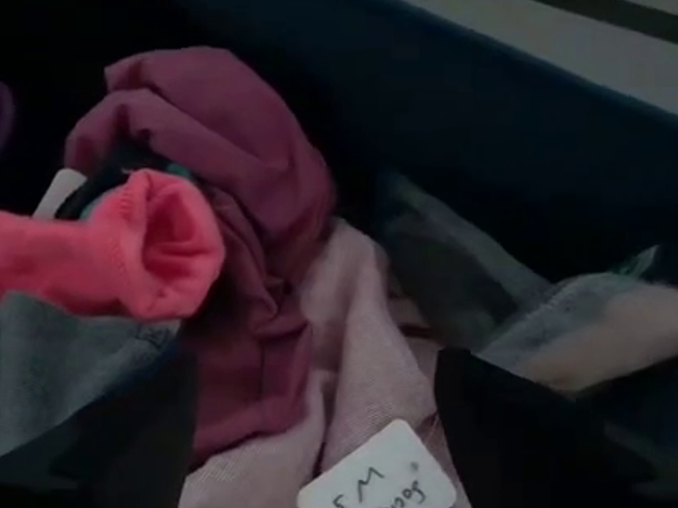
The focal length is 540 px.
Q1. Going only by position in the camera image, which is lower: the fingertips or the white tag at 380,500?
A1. the white tag at 380,500

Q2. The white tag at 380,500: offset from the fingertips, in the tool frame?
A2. right by 2.9 cm, down by 7.8 cm and forward by 4.7 cm

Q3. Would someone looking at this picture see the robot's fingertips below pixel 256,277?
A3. yes

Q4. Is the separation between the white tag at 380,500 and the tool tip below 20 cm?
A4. yes

